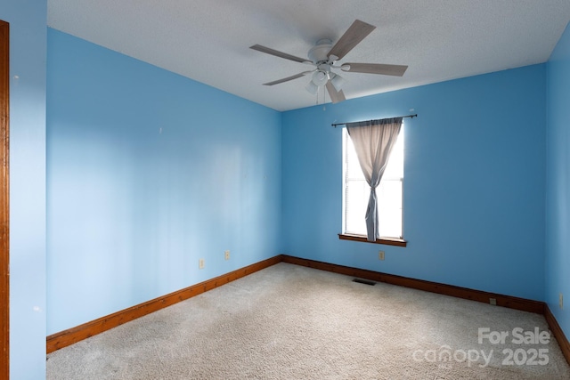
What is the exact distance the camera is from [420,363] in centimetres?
209

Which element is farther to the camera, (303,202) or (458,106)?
(303,202)

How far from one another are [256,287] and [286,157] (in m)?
2.19

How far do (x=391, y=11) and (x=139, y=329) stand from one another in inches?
131

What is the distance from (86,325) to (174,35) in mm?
2576

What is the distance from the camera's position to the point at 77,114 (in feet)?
7.84

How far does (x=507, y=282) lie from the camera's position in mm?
3057

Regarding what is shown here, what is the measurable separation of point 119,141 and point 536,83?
13.8ft

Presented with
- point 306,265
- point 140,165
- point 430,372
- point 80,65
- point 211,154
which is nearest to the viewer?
point 430,372

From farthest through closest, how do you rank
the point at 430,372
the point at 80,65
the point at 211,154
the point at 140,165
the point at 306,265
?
the point at 306,265 > the point at 211,154 > the point at 140,165 > the point at 80,65 > the point at 430,372

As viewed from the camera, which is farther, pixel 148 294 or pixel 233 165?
pixel 233 165

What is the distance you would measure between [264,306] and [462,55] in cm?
322

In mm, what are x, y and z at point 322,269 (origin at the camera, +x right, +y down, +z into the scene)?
(588, 1232, 4375)

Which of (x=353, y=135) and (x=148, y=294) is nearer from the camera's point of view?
(x=148, y=294)

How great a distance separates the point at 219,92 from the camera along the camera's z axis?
3.69m

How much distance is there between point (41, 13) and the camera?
1753mm

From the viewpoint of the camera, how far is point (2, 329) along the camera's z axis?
1607 millimetres

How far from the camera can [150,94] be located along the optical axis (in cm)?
291

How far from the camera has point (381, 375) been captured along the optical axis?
1954 millimetres

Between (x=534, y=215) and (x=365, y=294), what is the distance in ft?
6.43

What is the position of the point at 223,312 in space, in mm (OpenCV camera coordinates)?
(-629, 1267, 2902)

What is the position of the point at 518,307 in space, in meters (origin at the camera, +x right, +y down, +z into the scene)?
(2.46, 1.24, 2.96)

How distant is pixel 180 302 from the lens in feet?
10.4
